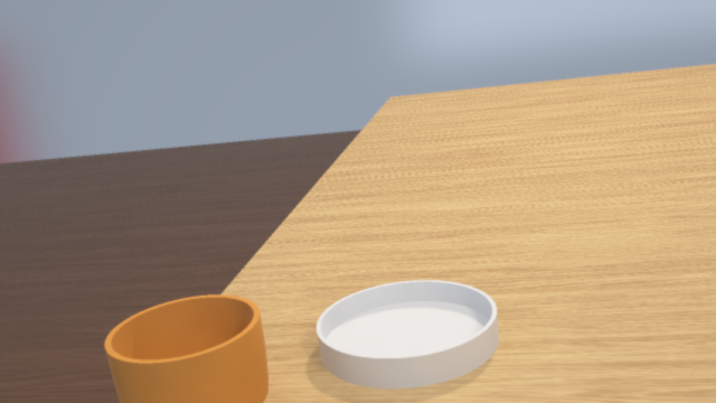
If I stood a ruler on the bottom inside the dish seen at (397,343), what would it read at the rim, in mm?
15 millimetres.
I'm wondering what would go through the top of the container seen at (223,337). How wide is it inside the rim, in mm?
82 millimetres.
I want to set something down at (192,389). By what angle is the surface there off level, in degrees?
89°.
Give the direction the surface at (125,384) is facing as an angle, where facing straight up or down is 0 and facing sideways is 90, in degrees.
88°.
